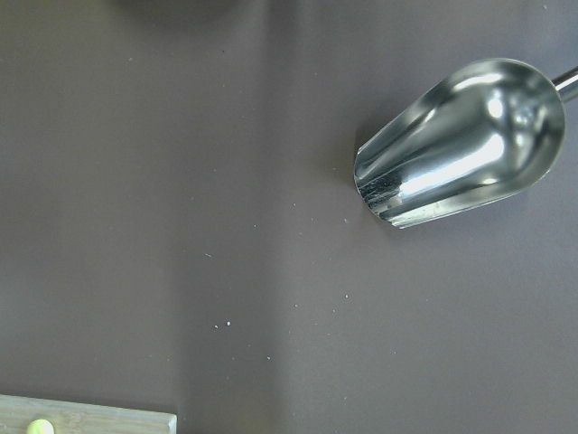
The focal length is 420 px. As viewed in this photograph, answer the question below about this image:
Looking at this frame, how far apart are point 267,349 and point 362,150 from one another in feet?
0.601

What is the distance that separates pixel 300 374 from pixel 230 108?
0.231 metres

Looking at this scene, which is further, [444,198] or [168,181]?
[168,181]

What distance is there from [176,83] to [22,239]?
0.192m

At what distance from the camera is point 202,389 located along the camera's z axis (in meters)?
0.361

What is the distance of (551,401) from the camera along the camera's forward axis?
340 millimetres

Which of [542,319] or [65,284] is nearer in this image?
[542,319]

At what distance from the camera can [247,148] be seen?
1.131 ft

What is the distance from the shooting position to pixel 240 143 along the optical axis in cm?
34.5

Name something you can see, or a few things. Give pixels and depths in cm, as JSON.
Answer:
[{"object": "metal scoop", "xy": [461, 145], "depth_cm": 30.5}]

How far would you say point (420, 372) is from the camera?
34.6cm

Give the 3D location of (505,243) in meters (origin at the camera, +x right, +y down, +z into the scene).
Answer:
(0.173, 0.022, 0.335)

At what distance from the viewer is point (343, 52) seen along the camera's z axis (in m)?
0.335

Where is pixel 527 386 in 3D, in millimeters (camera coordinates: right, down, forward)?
(195, 140, 341)

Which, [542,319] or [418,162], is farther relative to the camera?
[542,319]

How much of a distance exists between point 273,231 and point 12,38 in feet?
0.908

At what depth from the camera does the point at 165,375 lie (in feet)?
1.189

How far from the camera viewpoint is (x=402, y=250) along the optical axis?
1.119 ft
